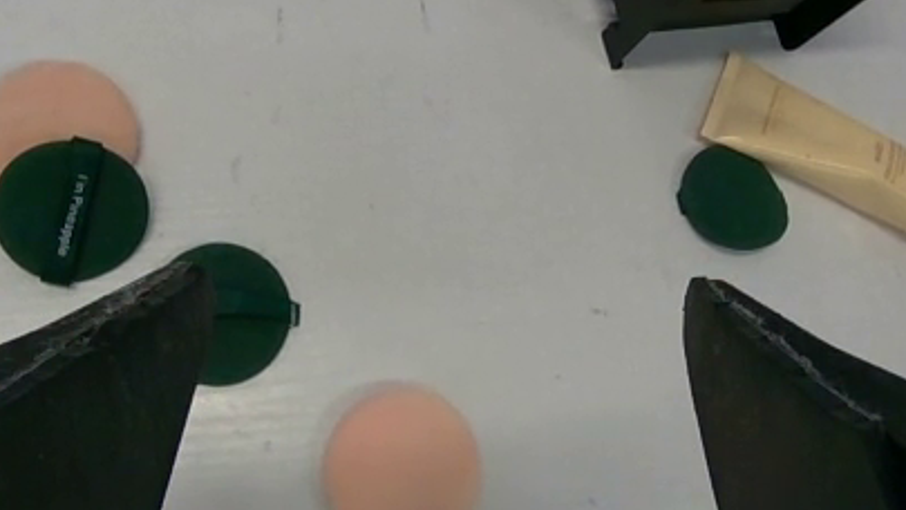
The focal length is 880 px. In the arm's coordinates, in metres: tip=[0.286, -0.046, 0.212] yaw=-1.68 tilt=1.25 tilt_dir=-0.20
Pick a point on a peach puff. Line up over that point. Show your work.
Peach puff: pixel (401, 468)
Spot straight below the gripper: (312, 419)
Gap right in the picture ≈ 0.034 m
Gap up in the picture ≈ -0.017 m
Picture right, in the arm's axes = (cos(yaw), sin(yaw)) = (cos(-1.68), sin(-1.68)) = (-0.109, -0.994)
Picture up, in the arm's axes = (-sin(yaw), cos(yaw)) = (0.994, -0.109)
Move = gap right × picture right + gap up × picture up = 0.034 × (-0.109, -0.994) + (-0.017) × (0.994, -0.109) = (-0.021, -0.032) m
New position = tip + move = (0.286, -0.046) + (-0.021, -0.032) = (0.265, -0.078) m
Distance to move = √((-0.021)² + (-0.032)²) = 0.038 m
Lined up before the move (within 0.02 m)? 0.038 ≥ 0.02, so no
